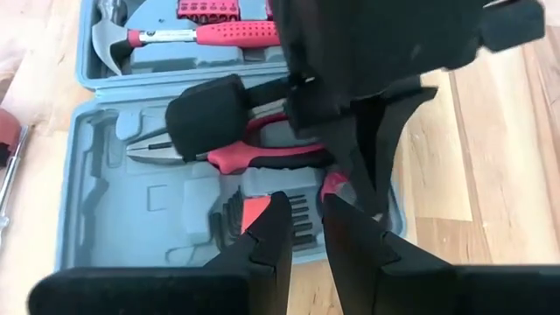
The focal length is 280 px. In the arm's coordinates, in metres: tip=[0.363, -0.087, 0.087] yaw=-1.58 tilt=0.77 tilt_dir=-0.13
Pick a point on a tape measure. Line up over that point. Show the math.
Tape measure: at (10, 128)
Going straight down, the gripper lands at: (282, 241)
Offset right in the picture ~ -0.186 m
Offset up in the picture ~ 0.070 m
Picture right, in the arm's axes = (cos(yaw), sin(yaw)) = (cos(-1.58), sin(-1.58)) = (-0.009, -1.000)
Picture up, in the arm's axes = (-sin(yaw), cos(yaw)) = (1.000, -0.009)
Move = offset right * picture right + offset up * picture up = -0.186 * (-0.009, -1.000) + 0.070 * (1.000, -0.009) = (0.072, 0.185) m
Goal = tip + move = (0.363, -0.087) + (0.072, 0.185) = (0.435, 0.098) m
Length of the move = sqrt(0.072**2 + 0.185**2) = 0.199 m
Already lined up (within 0.02 m)? 0.199 >= 0.02, so no
